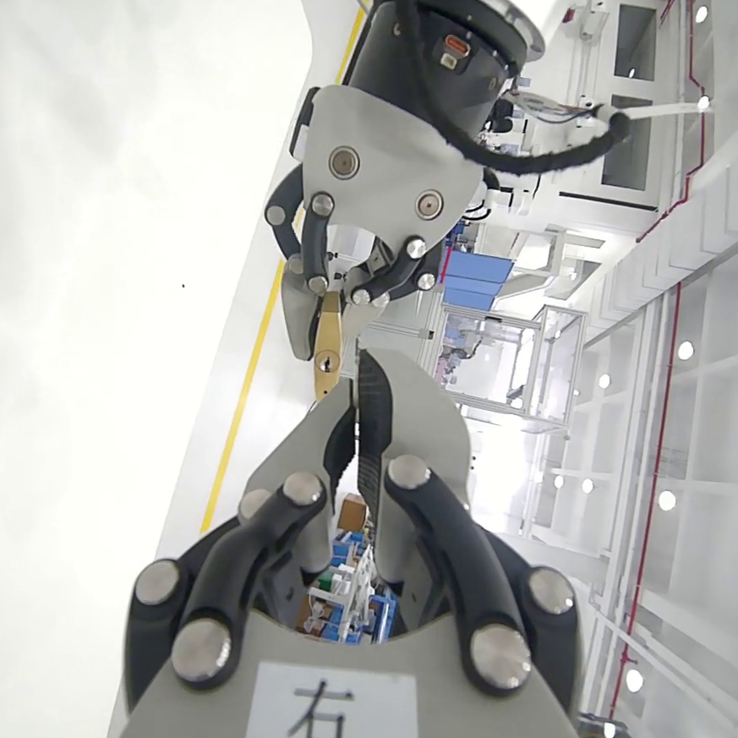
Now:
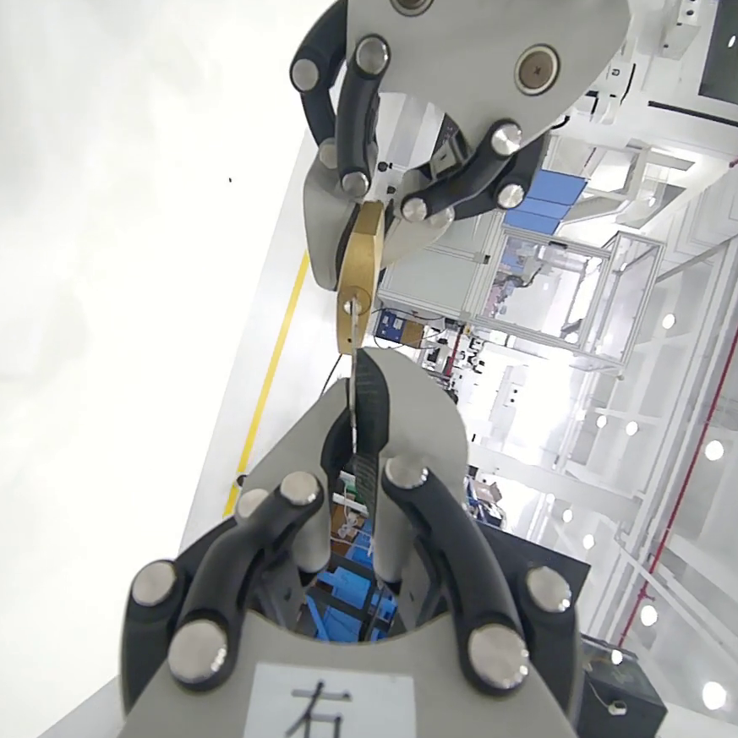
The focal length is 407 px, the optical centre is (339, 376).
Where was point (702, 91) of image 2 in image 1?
[605, 181]
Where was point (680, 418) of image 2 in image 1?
[631, 472]
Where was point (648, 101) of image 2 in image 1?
[559, 192]
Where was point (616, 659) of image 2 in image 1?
[609, 733]
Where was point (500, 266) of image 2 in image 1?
[445, 340]
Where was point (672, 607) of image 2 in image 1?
[655, 668]
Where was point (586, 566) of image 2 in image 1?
hidden
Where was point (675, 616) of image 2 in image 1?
[659, 677]
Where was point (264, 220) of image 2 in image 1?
[215, 316]
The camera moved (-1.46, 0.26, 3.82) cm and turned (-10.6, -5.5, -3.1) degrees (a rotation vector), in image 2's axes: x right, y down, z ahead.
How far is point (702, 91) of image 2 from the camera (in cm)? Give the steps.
Match in image 1: (605, 181)
Lens distortion: too large to triangulate
Depth ~ 465.9 cm
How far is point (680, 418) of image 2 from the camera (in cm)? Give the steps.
Match in image 1: (631, 472)
Lens distortion: too large to triangulate
Depth ~ 479.9 cm
